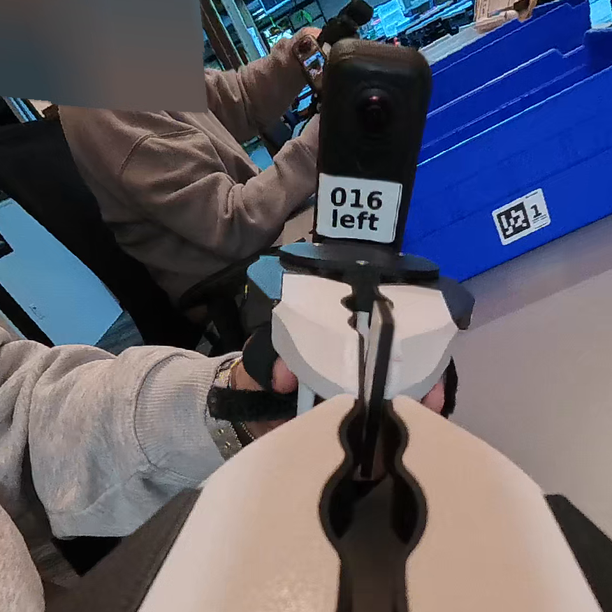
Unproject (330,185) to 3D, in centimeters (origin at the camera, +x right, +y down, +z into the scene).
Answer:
(1.4, -5.0, 27.6)

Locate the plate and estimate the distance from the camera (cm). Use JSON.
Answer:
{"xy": [376, 379], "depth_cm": 14.0}

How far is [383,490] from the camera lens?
0.288m

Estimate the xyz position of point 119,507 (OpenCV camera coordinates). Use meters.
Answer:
(-0.126, 0.142, 0.384)

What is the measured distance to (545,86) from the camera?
1.958ft

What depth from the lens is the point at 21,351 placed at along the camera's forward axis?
44.4 cm

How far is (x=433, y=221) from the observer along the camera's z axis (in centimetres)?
45.2

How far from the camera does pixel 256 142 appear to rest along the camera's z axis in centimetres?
126.6

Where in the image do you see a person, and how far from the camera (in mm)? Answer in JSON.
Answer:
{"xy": [177, 190], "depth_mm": 1023}

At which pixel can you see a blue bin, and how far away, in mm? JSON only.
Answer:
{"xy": [562, 154], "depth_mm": 426}

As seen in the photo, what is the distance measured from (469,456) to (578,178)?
39.7cm

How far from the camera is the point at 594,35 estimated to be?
0.566 meters

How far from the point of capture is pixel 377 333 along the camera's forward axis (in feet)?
0.469

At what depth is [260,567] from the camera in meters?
0.076
